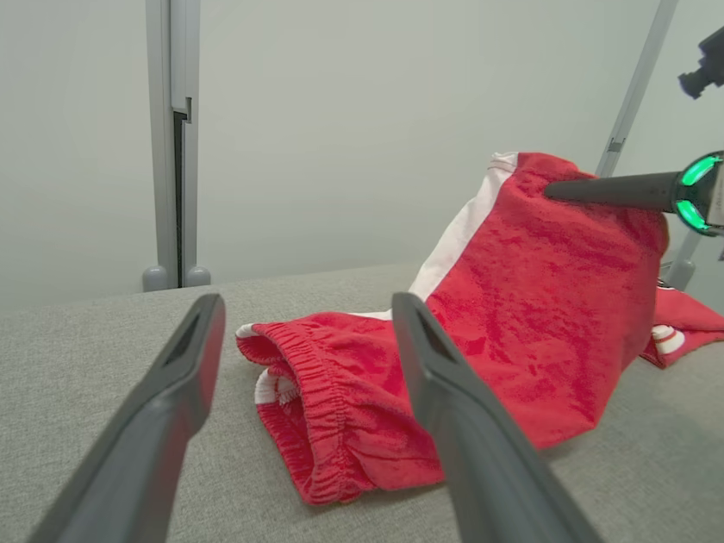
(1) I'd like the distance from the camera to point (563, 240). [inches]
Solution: About 12.1 in.
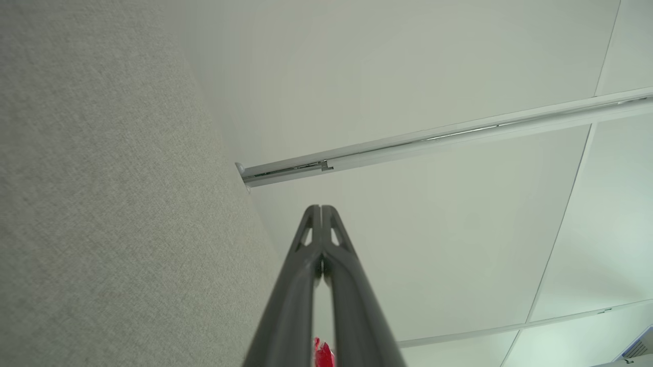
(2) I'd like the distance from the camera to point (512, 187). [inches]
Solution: About 31.4 in.
